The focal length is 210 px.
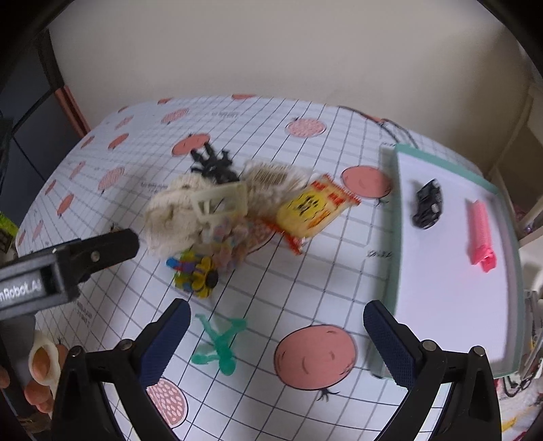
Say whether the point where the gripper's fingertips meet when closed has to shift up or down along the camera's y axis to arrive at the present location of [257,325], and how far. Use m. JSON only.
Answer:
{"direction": "down", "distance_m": 0.047}

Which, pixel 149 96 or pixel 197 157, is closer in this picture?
pixel 197 157

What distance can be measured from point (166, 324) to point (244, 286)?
0.422ft

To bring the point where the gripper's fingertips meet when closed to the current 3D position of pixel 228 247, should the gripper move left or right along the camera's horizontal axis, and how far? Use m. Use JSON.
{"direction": "left", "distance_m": 0.043}

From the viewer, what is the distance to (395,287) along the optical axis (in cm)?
16.6

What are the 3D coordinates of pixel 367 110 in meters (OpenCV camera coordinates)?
(0.198, -0.270, 0.353)

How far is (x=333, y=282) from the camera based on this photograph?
0.643ft

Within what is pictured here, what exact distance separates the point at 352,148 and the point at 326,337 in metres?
0.262

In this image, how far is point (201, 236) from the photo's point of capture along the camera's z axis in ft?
0.655

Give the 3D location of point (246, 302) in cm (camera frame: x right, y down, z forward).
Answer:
(-2.8, 6.4, 19.3)

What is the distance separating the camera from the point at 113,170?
32.8 cm

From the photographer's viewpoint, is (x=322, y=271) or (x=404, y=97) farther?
(x=404, y=97)

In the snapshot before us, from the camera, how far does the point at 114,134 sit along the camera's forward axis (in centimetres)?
42.6

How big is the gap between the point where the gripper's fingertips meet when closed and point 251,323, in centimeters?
7.4

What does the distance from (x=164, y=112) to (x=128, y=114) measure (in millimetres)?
242

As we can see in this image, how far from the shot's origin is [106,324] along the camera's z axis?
0.583ft

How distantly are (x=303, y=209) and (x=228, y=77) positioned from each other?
0.431m

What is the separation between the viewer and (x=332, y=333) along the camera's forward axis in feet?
0.559

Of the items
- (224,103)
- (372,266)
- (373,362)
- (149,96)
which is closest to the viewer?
(373,362)

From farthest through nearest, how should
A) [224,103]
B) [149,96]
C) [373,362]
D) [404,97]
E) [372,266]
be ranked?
[149,96] > [224,103] > [404,97] > [372,266] > [373,362]

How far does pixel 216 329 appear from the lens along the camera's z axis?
0.181 meters

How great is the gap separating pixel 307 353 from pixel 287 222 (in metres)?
0.126

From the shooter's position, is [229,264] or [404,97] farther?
[404,97]

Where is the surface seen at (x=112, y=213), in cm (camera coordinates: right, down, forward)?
(-26.9, -3.8, 26.5)

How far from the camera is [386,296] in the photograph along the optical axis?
17.8cm

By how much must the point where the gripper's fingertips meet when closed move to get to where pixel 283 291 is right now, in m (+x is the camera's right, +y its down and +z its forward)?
(0.007, 0.017, 0.068)

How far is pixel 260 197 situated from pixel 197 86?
0.464 meters
